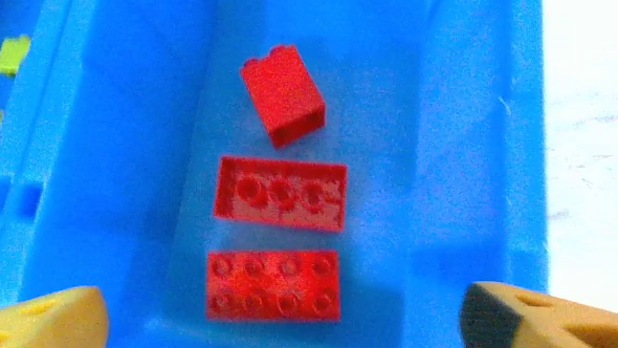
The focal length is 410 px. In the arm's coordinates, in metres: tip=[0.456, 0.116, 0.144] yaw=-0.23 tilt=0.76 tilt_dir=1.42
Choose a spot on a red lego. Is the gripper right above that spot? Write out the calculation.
Red lego: at (284, 92)
Where the gripper would land: (301, 292)
Error right in the picture ≈ -0.005 m
Error up in the picture ≈ 0.095 m
Picture right, in the arm's axes = (cos(yaw), sin(yaw)) = (cos(-0.23), sin(-0.23)) = (0.974, -0.228)
Picture up, in the arm's axes = (-sin(yaw), cos(yaw)) = (0.228, 0.974)
Move = error right × picture right + error up × picture up = -0.005 × (0.974, -0.228) + 0.095 × (0.228, 0.974) = (0.017, 0.094) m
Goal = tip + move = (0.456, 0.116) + (0.017, 0.094) = (0.473, 0.210) m
Length of the move = √(0.017² + 0.094²) = 0.096 m
Lined up (within 0.02 m)? 0.096 ≥ 0.02, so no
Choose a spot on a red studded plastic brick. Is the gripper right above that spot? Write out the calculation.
Red studded plastic brick: at (288, 284)
Where the gripper would land: (301, 292)
Error right in the picture ≈ -0.006 m
Error up in the picture ≈ 0.004 m
Picture right, in the arm's axes = (cos(yaw), sin(yaw)) = (cos(-0.23), sin(-0.23)) = (0.974, -0.228)
Picture up, in the arm's axes = (-sin(yaw), cos(yaw)) = (0.228, 0.974)
Move = error right × picture right + error up × picture up = -0.006 × (0.974, -0.228) + 0.004 × (0.228, 0.974) = (-0.005, 0.005) m
Goal = tip + move = (0.456, 0.116) + (-0.005, 0.005) = (0.451, 0.121) m
Length of the move = √((-0.005)² + 0.005²) = 0.007 m
Lined up (within 0.02 m)? 0.007 < 0.02, so yes
